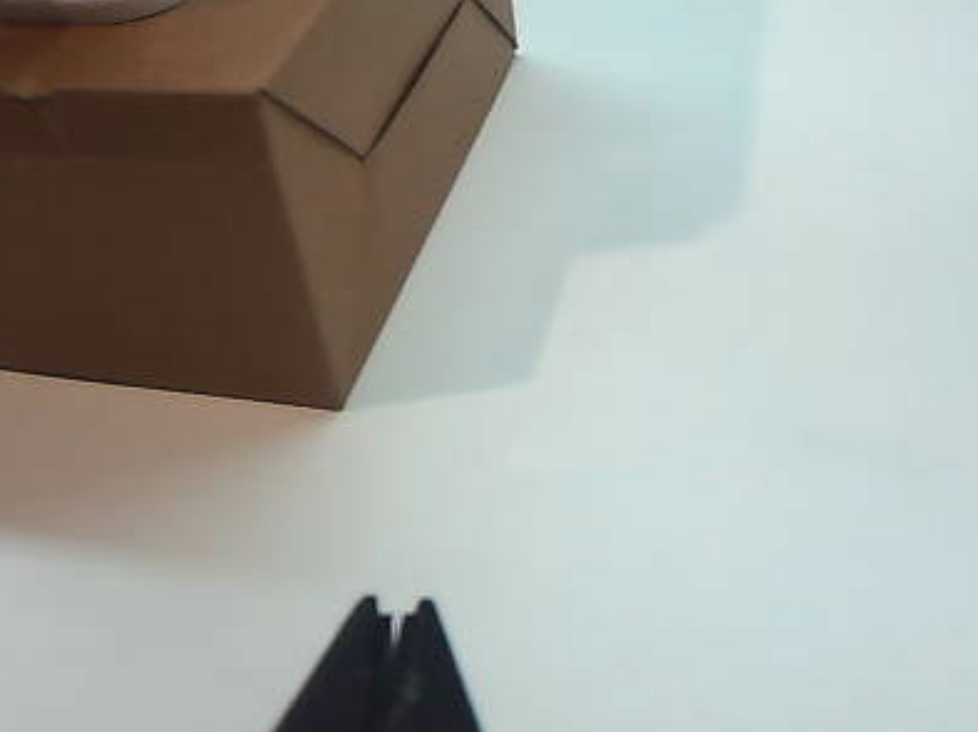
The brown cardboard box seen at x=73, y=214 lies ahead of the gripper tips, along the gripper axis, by 15.7 cm.
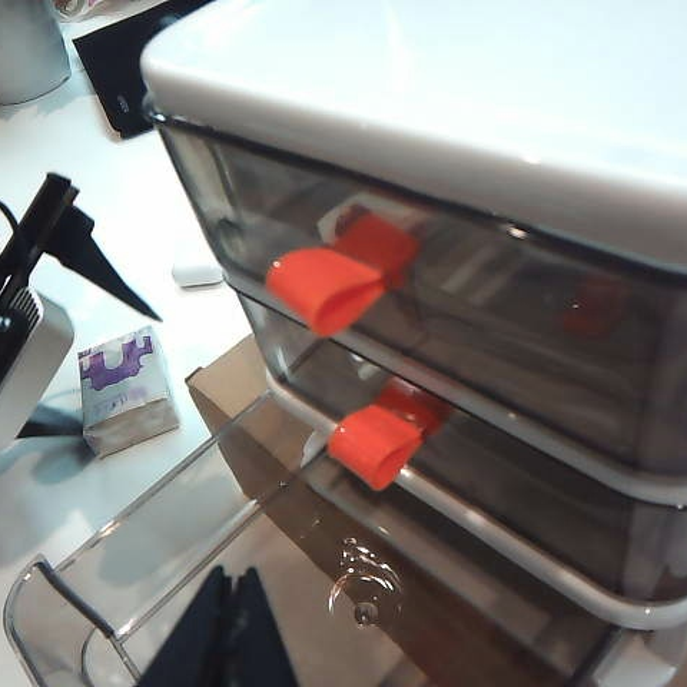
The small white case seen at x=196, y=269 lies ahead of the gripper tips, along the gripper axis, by 38.2 cm.
